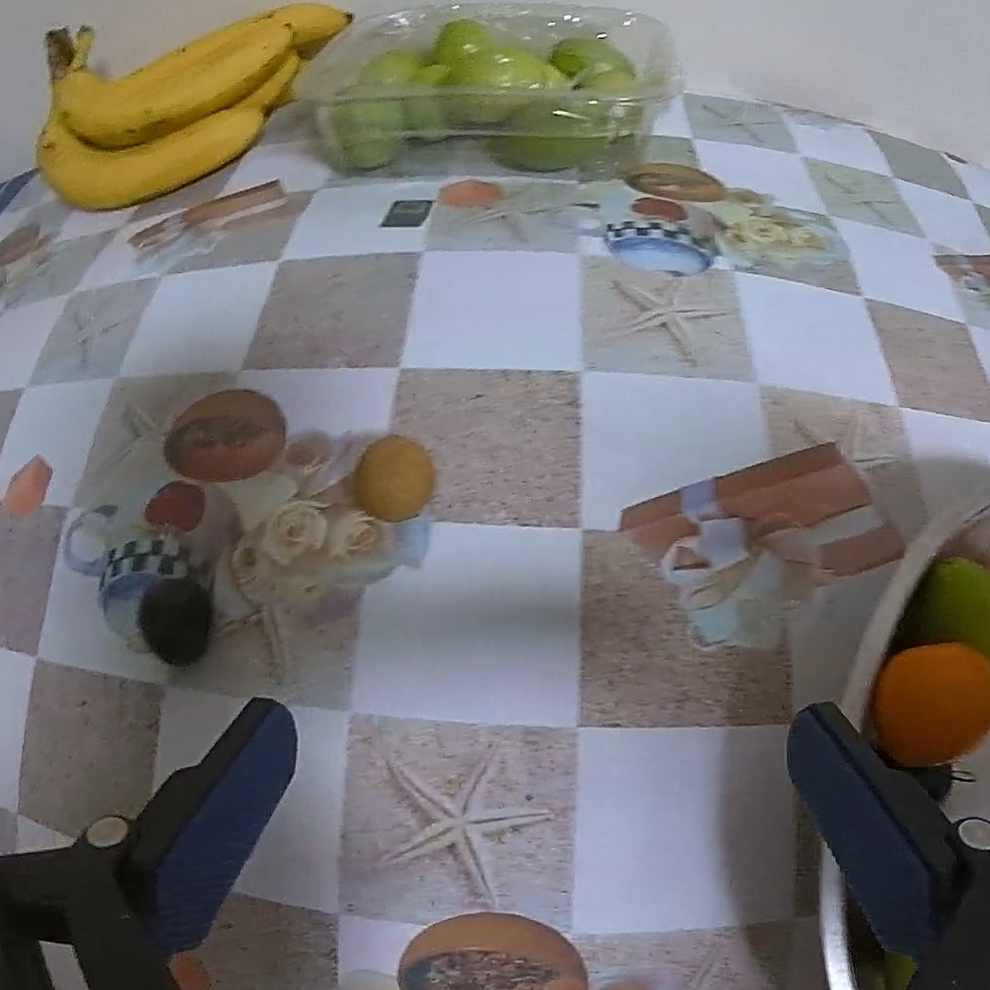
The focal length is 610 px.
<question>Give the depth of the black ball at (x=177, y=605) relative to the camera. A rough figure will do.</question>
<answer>~0.16 m</answer>
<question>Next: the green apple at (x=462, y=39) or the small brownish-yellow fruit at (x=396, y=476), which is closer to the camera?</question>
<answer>the small brownish-yellow fruit</answer>
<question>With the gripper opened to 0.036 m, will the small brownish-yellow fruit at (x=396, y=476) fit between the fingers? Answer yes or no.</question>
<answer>yes</answer>
